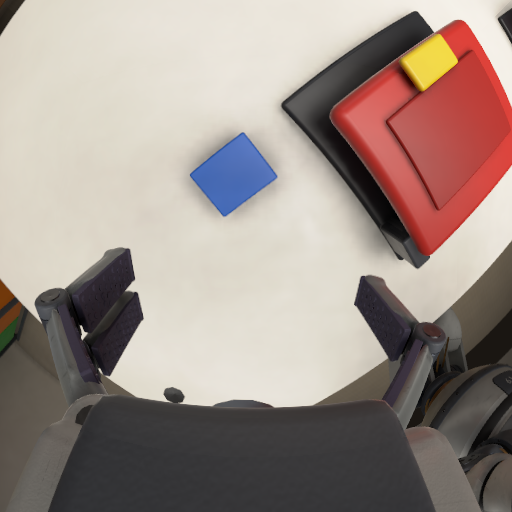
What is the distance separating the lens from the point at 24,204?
0.771 ft

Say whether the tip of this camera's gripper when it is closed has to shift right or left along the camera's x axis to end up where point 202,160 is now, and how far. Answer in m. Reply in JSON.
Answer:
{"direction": "left", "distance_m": 0.047}

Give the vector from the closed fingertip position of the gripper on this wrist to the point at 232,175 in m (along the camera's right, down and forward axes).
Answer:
(-0.015, -0.086, 0.079)

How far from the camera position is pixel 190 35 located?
0.179 metres

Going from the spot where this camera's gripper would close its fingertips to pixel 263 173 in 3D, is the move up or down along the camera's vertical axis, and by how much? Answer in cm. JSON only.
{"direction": "up", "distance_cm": 8.7}

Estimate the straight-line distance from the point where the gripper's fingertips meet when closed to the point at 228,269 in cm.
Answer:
14.8

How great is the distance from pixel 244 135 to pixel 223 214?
0.234 feet

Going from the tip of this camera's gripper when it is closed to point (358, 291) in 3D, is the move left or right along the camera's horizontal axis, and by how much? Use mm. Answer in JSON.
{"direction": "right", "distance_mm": 60}

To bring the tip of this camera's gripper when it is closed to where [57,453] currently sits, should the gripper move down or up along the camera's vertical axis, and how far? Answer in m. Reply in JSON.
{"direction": "down", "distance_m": 0.016}

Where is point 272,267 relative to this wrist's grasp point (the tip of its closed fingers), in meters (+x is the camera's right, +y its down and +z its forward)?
(0.023, -0.005, 0.146)

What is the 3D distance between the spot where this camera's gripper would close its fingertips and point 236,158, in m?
0.124

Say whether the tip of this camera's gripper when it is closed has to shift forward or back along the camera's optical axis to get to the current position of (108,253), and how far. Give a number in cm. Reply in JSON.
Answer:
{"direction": "back", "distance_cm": 2.1}

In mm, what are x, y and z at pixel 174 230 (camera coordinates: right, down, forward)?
(-85, -27, 258)

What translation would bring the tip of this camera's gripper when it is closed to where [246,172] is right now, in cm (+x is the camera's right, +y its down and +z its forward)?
(-0.3, -8.8, 7.8)

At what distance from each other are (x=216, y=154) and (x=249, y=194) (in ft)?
0.147

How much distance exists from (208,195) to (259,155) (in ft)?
0.183

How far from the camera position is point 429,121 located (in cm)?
14.7

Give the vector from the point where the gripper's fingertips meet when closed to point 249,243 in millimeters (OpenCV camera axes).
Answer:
(-2, -30, 135)

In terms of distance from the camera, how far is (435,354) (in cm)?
7.8

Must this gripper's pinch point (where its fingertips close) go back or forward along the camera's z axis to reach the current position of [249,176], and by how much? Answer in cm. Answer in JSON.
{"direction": "forward", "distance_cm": 7.9}
